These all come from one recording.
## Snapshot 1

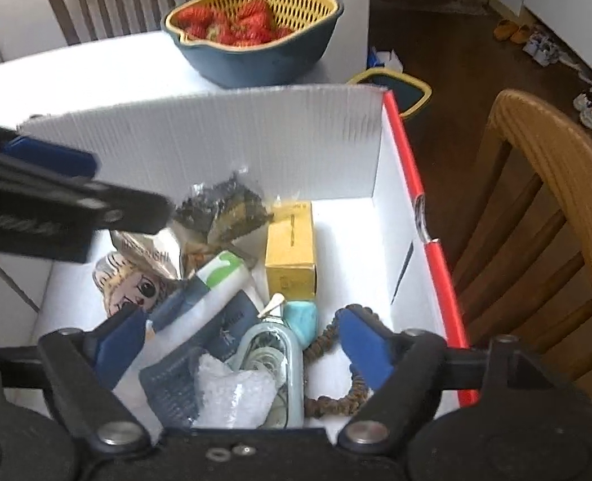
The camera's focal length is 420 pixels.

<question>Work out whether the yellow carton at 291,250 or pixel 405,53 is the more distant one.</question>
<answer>Pixel 405,53</answer>
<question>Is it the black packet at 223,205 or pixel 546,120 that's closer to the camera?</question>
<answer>The black packet at 223,205</answer>
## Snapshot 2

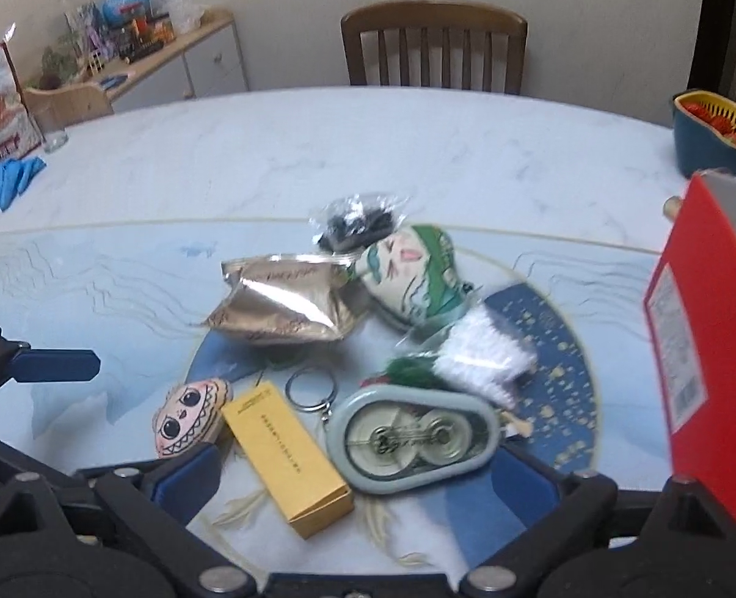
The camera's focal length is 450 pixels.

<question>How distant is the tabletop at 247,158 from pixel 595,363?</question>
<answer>~38 cm</answer>
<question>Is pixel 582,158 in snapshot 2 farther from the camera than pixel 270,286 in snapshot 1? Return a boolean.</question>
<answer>True</answer>
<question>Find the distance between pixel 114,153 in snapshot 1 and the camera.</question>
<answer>~29 cm</answer>
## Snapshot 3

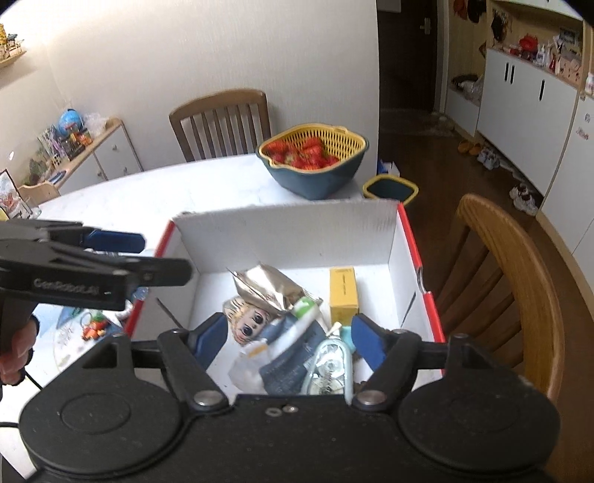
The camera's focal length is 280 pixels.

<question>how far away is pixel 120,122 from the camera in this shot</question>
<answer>~111 cm</answer>
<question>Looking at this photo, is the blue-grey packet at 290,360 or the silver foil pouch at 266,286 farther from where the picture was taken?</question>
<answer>The silver foil pouch</answer>
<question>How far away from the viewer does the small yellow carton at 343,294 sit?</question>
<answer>~29 cm</answer>
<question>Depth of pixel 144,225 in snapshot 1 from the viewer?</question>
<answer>~16 cm</answer>
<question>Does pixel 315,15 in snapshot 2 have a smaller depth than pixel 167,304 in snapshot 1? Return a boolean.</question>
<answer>False</answer>
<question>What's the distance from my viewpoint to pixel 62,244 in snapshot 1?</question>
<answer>~11 cm</answer>
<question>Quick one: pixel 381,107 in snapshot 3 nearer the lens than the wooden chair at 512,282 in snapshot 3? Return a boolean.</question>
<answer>False</answer>
